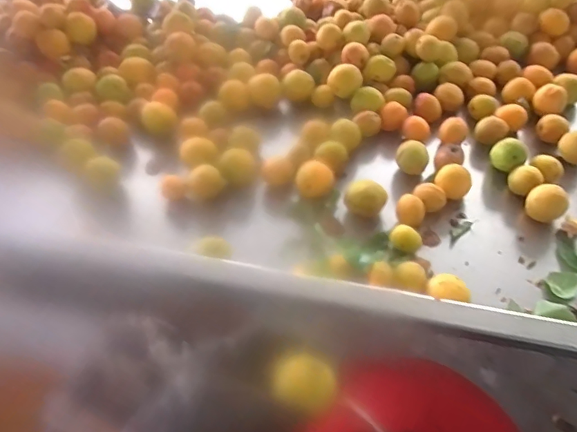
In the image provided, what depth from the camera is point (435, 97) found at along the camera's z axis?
65.9 centimetres

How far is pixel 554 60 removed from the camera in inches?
27.46

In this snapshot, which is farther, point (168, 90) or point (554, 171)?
point (168, 90)

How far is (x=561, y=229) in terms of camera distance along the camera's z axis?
1.754ft

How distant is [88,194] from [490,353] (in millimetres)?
693

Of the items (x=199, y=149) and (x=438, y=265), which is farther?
(x=199, y=149)

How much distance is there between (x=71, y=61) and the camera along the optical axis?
2.474ft

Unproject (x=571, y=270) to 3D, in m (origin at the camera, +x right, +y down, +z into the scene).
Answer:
(0.299, 0.057, 0.506)

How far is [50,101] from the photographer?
72.7cm

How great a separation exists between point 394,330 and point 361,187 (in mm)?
369

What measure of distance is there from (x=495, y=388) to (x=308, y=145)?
55.1 cm

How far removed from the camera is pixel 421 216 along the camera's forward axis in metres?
0.539

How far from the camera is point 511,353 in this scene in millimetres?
830

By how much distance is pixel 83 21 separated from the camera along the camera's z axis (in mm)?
779

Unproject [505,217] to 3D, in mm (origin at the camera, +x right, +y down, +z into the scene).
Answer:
(265, 2, 589)

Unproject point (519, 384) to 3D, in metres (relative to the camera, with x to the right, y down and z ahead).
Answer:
(0.392, 0.286, 0.817)

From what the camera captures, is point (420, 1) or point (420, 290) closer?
point (420, 290)

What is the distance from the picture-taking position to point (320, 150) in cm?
61.4

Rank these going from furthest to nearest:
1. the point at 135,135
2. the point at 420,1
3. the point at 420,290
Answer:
the point at 420,1 > the point at 135,135 > the point at 420,290

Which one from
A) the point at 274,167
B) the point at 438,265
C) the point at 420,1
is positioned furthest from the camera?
the point at 420,1

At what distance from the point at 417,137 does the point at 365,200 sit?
6.13 inches

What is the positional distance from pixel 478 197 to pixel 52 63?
2.108ft

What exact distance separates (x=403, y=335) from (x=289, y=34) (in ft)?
1.687
